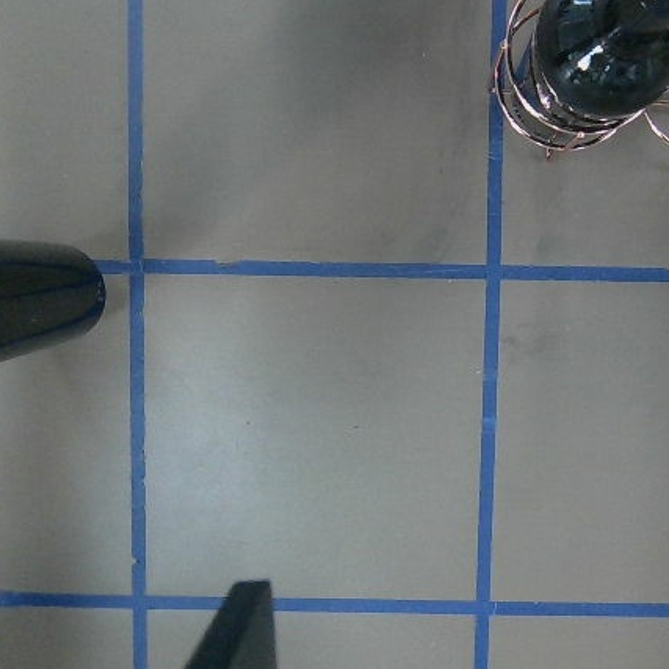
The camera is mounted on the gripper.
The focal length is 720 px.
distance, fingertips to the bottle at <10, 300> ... 321 mm
